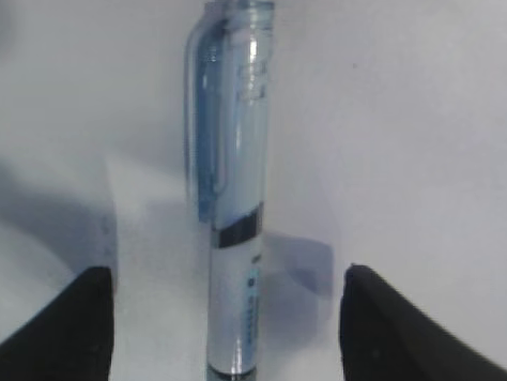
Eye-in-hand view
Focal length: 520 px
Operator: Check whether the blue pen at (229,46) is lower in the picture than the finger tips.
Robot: No.
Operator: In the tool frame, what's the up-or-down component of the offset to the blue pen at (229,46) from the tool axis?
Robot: That's 57 millimetres up, gripper frame.
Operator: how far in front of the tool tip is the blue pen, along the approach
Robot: Approximately 6 millimetres.
